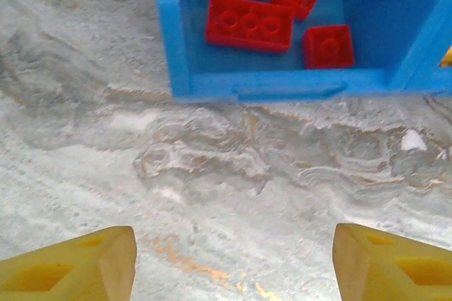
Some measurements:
<question>To reach the red oblong lego at column 240, row 23, does the red square plastic brick at column 328, row 50 need to go left or right, judging by the image?</question>
<answer>left</answer>
<question>down or up in the image to keep the gripper away from the red oblong lego at column 240, row 23?</question>
<answer>down</answer>
